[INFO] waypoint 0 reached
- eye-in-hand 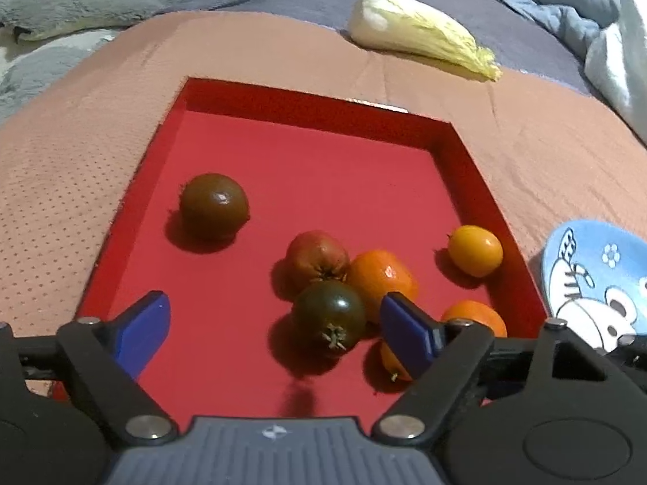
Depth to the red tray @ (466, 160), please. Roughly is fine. 0.32 m
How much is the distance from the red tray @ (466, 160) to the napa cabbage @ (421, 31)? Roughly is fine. 0.27 m
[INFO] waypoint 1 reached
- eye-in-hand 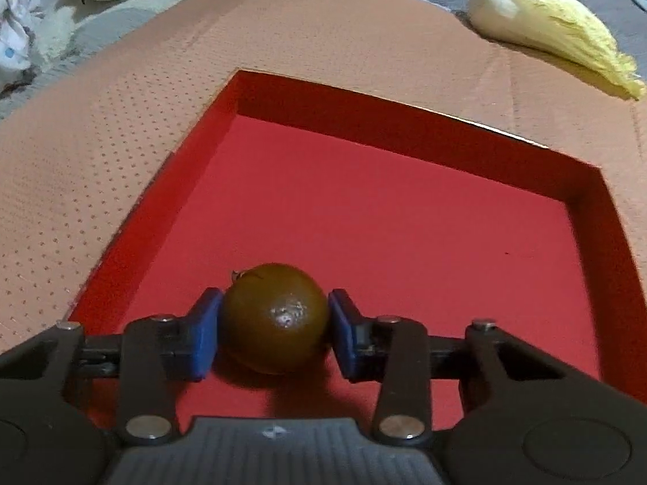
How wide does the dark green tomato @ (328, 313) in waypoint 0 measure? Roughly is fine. 0.04 m
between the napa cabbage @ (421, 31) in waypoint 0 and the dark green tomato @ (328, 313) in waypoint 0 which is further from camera The napa cabbage
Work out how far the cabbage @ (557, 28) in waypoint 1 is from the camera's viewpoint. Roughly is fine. 0.34 m
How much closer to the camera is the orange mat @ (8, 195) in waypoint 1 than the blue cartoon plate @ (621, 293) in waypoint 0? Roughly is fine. 0.06 m
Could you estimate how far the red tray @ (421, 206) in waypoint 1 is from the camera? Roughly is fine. 0.22 m
